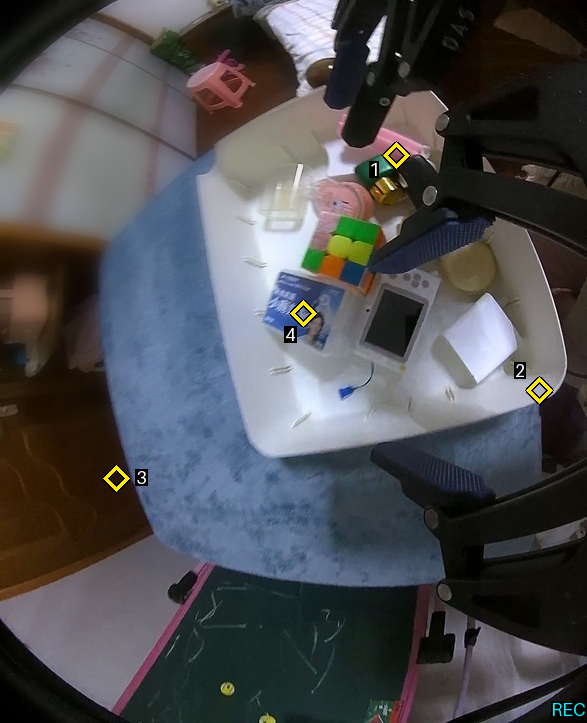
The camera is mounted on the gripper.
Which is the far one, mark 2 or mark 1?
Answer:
Mark 1.
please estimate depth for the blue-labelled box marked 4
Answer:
22.1 cm.
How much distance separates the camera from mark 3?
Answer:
105.6 cm.
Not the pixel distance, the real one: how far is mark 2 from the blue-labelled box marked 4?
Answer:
18.6 cm.
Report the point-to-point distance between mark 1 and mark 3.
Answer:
153.0 cm.
